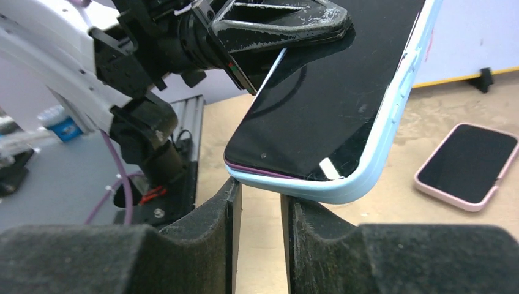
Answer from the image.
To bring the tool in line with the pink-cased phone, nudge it right.
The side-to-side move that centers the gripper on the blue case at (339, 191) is 0.026 m to the right.
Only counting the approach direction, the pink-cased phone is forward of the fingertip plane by 0.050 m.
